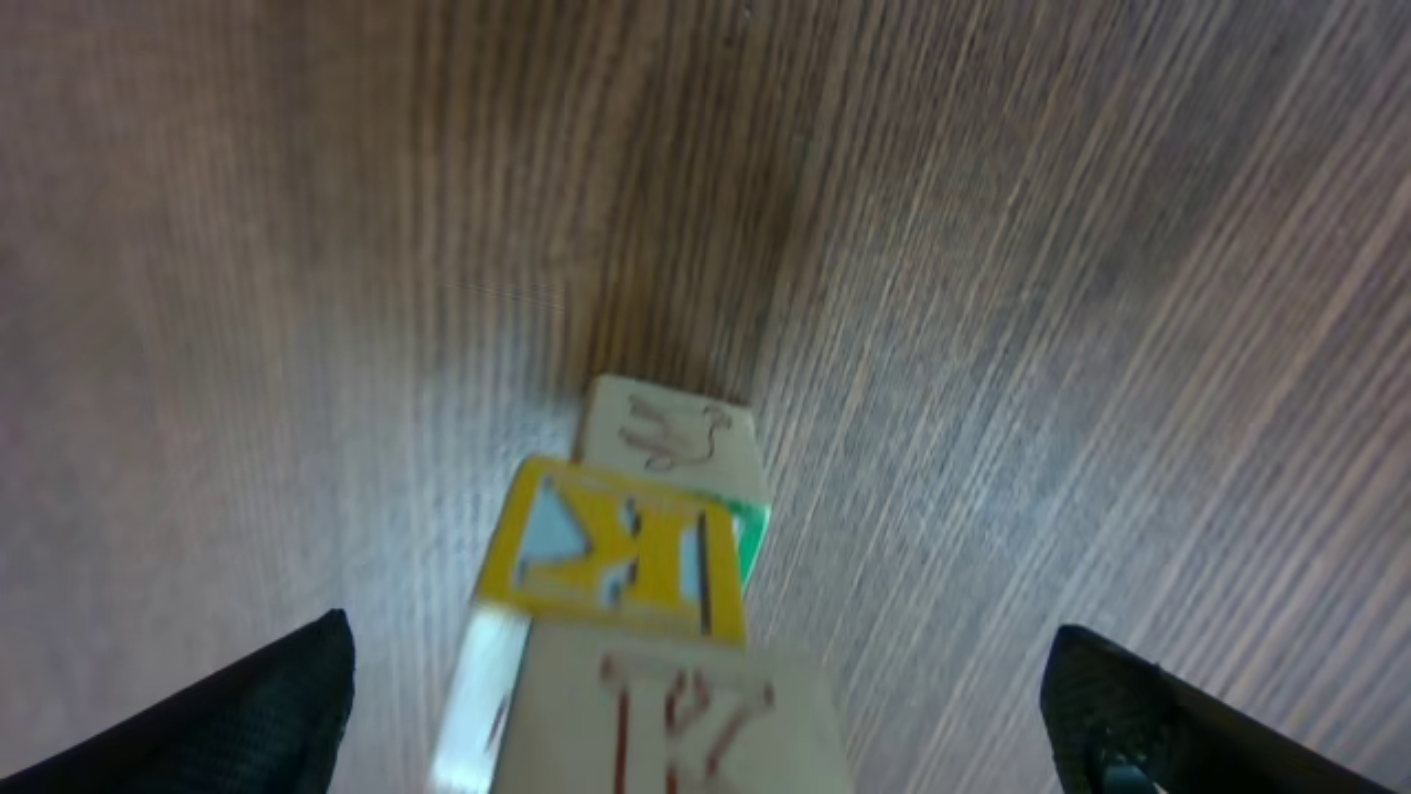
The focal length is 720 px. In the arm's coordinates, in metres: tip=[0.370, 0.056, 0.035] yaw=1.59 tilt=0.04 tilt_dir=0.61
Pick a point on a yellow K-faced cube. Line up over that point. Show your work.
Yellow K-faced cube: at (609, 548)
Where the gripper would land: (693, 473)
Offset right in the picture ≈ -0.010 m
Offset up in the picture ≈ 0.020 m, after correcting for the viewing angle (in raw pixels, the point is below the landing spot)
Picture right, in the arm's axes = (cos(yaw), sin(yaw)) = (cos(1.59), sin(1.59)) = (-0.019, 1.000)
Picture up, in the arm's axes = (-sin(yaw), cos(yaw)) = (-1.000, -0.019)
Move = offset right * picture right + offset up * picture up = -0.010 * (-0.019, 1.000) + 0.020 * (-1.000, -0.019) = (-0.020, -0.010) m
Target = tip + move = (0.370, 0.056) + (-0.020, -0.010) = (0.350, 0.046) m
Length of the move = sqrt((-0.020)^2 + (-0.010)^2) = 0.022 m
Lined up already (within 0.02 m)? 0.022 >= 0.02, so no
